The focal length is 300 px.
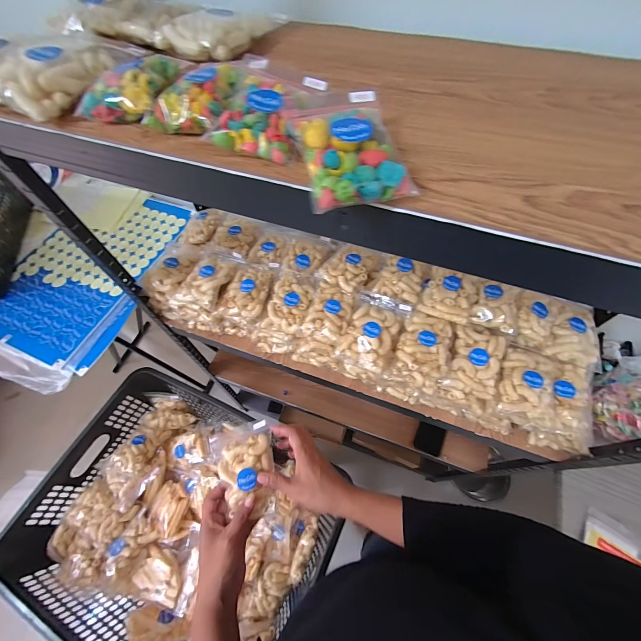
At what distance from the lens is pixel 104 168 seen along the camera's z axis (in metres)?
0.31

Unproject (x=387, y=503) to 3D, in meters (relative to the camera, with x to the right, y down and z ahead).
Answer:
(0.088, 0.240, 0.400)

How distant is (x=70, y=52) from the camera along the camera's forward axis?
0.29 meters

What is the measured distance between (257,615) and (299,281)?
2.220 feet

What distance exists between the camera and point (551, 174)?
0.770 feet

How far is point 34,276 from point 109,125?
0.69 m

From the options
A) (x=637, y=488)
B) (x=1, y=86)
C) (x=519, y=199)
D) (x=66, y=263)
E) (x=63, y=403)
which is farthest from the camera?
(x=63, y=403)

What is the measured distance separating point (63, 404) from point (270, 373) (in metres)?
1.37

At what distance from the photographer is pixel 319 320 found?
54.1 cm

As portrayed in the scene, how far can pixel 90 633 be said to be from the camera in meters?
0.52

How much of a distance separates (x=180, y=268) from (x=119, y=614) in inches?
26.64

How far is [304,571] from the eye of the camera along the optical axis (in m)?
0.60

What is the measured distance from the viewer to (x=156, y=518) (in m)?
0.65

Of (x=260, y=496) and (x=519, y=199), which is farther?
(x=260, y=496)

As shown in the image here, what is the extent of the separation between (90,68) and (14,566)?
81.3cm

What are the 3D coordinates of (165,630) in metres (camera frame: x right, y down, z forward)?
(-0.284, 0.568, 0.559)

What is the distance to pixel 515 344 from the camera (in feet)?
1.73

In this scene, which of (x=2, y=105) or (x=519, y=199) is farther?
(x=2, y=105)

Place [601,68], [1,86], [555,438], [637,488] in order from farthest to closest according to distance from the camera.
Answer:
[637,488] > [555,438] > [601,68] > [1,86]

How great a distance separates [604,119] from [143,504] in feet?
3.11

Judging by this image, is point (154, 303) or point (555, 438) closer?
point (555, 438)

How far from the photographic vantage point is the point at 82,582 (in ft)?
1.89

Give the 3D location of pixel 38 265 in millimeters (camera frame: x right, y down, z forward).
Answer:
(-709, -138, 766)
